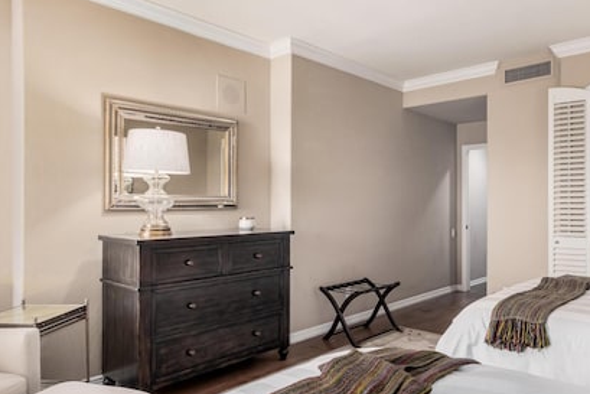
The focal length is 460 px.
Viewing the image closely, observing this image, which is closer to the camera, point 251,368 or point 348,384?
point 348,384

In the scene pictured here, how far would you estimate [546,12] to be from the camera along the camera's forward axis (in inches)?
127

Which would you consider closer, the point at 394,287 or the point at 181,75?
the point at 181,75

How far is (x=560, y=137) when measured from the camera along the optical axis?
3.80m

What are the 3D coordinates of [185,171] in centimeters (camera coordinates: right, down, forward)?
(-71, -17, 313)

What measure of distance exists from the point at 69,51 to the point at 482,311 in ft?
9.90

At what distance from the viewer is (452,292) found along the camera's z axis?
20.0 feet

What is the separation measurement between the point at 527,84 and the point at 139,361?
4.00m

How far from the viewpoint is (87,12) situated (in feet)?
10.4

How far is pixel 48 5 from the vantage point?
119 inches

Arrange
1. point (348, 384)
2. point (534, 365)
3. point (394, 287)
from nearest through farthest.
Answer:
point (348, 384) → point (534, 365) → point (394, 287)

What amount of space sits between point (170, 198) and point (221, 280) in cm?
67

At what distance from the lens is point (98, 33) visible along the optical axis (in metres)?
3.23

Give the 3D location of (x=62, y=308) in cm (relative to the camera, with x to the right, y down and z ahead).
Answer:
(-135, 65, 286)

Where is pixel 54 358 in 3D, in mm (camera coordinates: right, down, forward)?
(-1492, 1012, 3055)

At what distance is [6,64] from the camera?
119 inches

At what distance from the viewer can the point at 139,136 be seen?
2.99m

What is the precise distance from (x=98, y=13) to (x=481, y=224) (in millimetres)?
5738

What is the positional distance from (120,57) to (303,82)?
158 centimetres

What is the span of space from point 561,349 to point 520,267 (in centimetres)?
225

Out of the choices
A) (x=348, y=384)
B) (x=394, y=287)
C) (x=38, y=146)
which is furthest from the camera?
(x=394, y=287)

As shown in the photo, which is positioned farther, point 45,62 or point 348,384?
point 45,62

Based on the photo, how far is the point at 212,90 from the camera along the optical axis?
385 centimetres
